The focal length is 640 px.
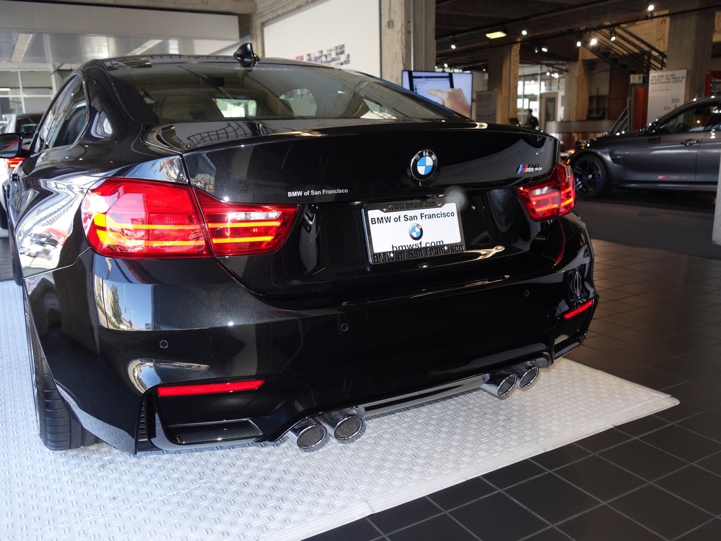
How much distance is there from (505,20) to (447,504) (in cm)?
1994

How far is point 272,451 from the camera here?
2254 millimetres

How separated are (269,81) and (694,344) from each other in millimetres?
2473

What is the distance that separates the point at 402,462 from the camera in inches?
84.9

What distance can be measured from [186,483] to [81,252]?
3.00 feet

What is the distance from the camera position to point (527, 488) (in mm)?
1992

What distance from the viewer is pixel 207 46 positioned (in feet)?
44.2

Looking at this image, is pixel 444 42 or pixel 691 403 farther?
pixel 444 42

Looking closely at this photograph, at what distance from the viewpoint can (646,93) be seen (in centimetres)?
1623

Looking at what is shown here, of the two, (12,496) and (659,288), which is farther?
(659,288)

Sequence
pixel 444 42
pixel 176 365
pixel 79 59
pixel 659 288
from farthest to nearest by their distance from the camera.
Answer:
pixel 444 42
pixel 79 59
pixel 659 288
pixel 176 365

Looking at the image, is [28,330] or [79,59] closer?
[28,330]

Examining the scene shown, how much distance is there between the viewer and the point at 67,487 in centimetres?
201

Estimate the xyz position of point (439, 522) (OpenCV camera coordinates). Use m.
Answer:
(0.22, 0.72, 1.82)

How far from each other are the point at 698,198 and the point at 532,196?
28.5ft

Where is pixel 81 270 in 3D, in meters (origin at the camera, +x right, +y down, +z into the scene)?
(-0.66, 0.00, 1.50)

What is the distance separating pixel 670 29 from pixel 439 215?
19.0 m

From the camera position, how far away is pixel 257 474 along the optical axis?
2.10 metres

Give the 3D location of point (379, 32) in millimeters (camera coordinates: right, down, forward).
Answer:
(239, -3018, 8084)

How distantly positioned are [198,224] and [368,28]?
7.57 m

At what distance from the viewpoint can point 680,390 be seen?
271 cm

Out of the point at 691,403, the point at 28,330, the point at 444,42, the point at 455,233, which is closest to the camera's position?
the point at 455,233

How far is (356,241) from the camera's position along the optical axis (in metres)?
1.55
